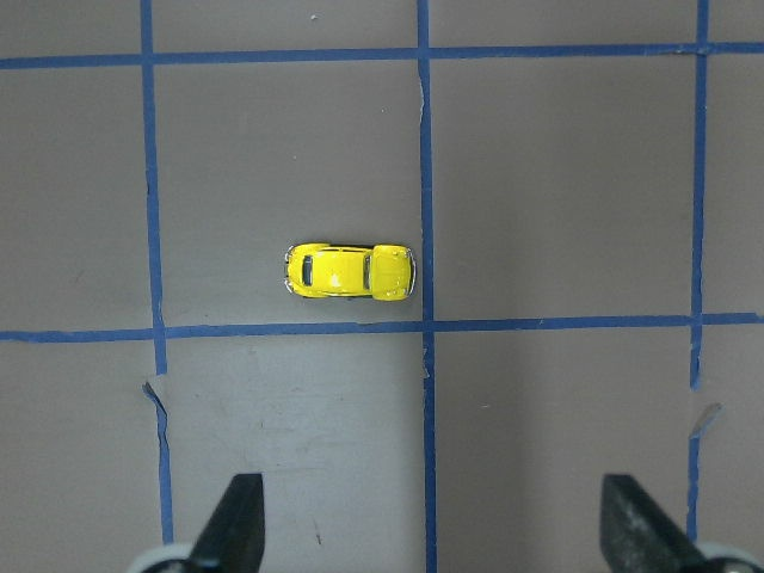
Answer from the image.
**Question:** How wide should I open the fingers to get around the car? In inches, please.
**Answer:** 2 inches

**Question:** Could you estimate how far the car is from the camera? In inches, please.
**Answer:** 19 inches

**Question:** Report the longest visible dimension of the car. In inches, please.
**Answer:** 5 inches

